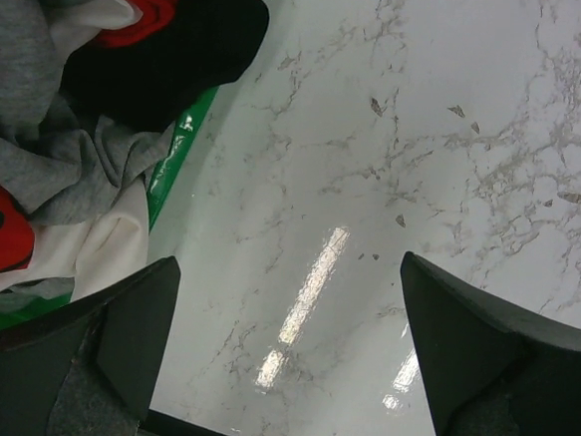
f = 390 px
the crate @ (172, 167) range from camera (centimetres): 20.9
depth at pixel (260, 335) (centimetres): 30.0
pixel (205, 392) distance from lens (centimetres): 30.3
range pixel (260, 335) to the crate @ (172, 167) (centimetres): 15.4
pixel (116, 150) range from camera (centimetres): 18.8
